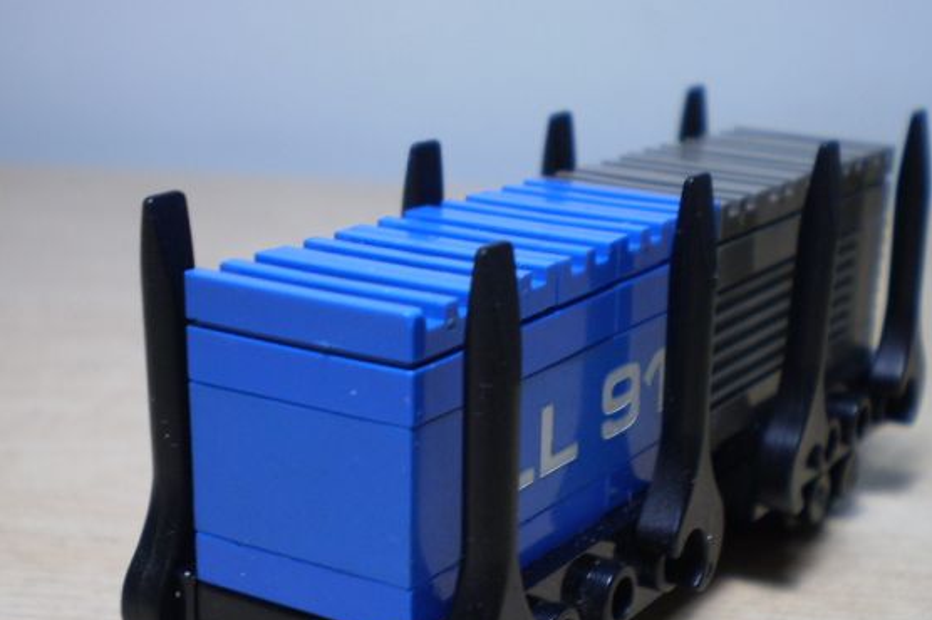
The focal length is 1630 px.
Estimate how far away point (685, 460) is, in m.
0.111
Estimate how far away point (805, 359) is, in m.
0.129
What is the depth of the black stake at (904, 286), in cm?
15.1
